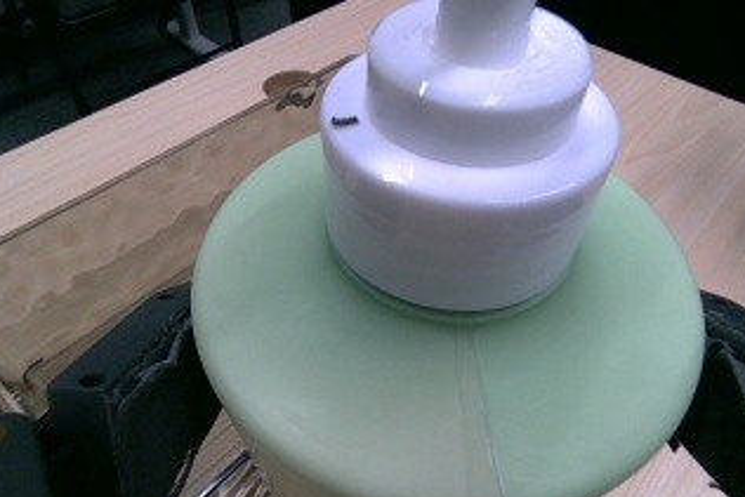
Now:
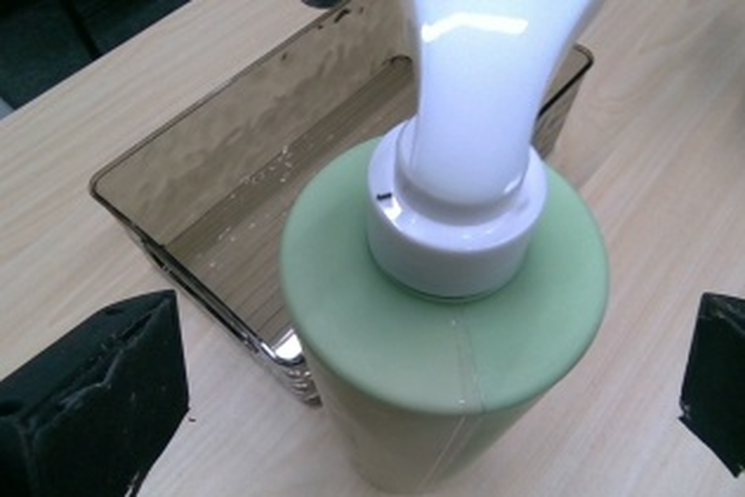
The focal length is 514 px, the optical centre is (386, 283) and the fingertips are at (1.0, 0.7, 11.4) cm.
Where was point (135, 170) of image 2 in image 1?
out of view
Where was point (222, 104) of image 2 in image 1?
[128, 196]
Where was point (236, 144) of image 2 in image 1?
[143, 247]
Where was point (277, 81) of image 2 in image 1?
[201, 173]
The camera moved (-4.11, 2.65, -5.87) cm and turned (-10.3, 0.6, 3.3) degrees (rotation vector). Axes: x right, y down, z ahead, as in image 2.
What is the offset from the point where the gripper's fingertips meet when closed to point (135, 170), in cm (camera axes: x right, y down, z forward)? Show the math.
Same point in image 1: out of view, so can't triangulate
Depth by eye ≈ 28.2 cm
Right of the camera = (x − centre x) × depth / focal length = (135 − 386) × 28.2 / 514 = -13.8 cm
Down from the camera = (y − centre y) × depth / focal length = (170 − 283) × 28.2 / 514 = -6.2 cm
From the fingertips = (right, down, depth) − fingertips = (-13.8, -6.2, 28.2) − (1.0, 0.7, 11.4) = (-14.8, -6.9, 16.8) cm
Would the fingertips close on that exact spot? no
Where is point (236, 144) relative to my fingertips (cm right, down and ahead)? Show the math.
Same point in image 1: (143, 247)
Lens distortion: small
Corrected for the turn = (143, 247) rotated by (10.3, -0.6, -3.3) degrees = (125, 166)
Shift in x = 125 − 236 = -111 px
Pixels from centre = 125 − 386 = -261 px
Depth = (focal length × move right − pixels from centre × move ahead) / shift = (514 × (-4.11) − (-261) × (-5.87)) / (-111) = (-2112.54 − 1532.07) / (-111) = -3644.61 / (-111) = 32.8 cm
Right of the camera = (x − centre x) × depth / focal length = (236 − 386) × 32.8 / 514 = -9.6 cm
Down from the camera = (y − centre y) × depth / focal length = (144 − 283) × 32.8 / 514 = -8.9 cm
From the fingertips = (right, down, depth) − fingertips = (-9.6, -8.9, 32.8) − (1.0, 0.7, 11.4) = (-10.6, -9.6, 21.4) cm
Would the fingertips close on that exact spot? no
